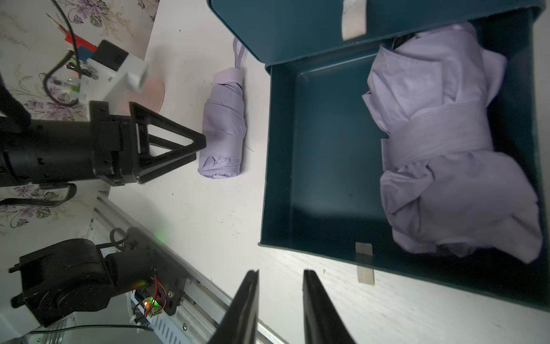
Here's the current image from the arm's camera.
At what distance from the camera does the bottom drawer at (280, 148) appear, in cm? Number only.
21.4
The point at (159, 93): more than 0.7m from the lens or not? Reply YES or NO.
NO.
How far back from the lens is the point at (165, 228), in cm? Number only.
35.5
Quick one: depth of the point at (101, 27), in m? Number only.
0.471
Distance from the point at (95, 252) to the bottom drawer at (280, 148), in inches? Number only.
12.2
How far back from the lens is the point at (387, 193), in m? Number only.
0.152
